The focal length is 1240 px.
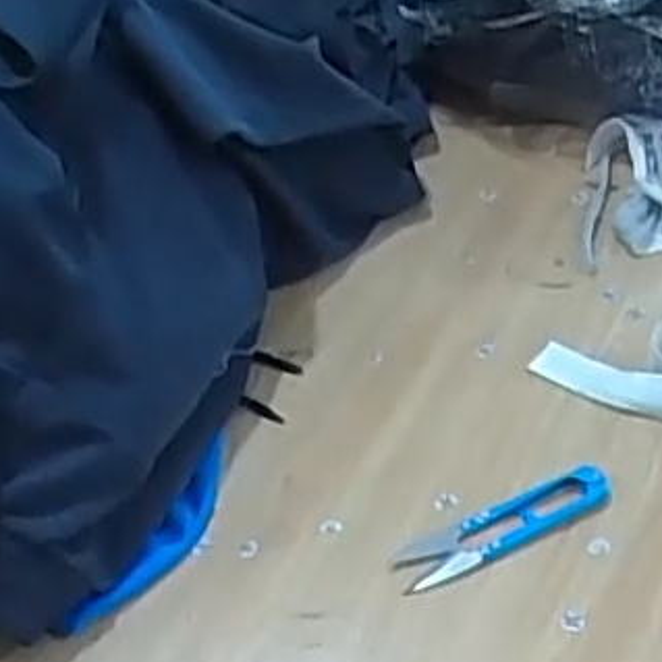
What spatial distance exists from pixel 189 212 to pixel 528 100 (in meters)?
0.30

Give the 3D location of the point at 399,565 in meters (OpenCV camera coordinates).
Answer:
(0.035, 0.120, 0.629)

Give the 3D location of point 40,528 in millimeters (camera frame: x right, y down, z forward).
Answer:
(-142, 97, 612)

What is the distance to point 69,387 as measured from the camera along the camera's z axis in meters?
0.63

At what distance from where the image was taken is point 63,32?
2.163 feet

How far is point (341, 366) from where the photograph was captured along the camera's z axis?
75.7cm

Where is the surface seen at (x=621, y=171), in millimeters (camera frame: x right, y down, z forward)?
(202, -111, 859)

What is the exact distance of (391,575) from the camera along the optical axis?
0.63 meters

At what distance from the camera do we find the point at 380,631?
610 mm

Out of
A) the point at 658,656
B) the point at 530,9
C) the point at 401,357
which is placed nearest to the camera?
the point at 658,656

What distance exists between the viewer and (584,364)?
2.349 ft

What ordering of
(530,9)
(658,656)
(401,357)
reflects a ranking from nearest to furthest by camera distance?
1. (658,656)
2. (401,357)
3. (530,9)

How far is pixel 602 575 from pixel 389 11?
1.601 feet

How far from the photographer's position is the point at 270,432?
0.72 meters

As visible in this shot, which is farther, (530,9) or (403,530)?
(530,9)

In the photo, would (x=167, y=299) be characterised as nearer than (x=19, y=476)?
No

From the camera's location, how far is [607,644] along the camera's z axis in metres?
0.58

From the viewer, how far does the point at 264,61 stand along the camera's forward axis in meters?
0.76

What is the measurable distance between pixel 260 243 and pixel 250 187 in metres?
0.04

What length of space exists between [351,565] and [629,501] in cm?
15.0

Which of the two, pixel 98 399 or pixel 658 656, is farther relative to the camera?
pixel 98 399

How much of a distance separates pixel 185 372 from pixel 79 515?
10.7 centimetres

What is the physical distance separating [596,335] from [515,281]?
7.3cm
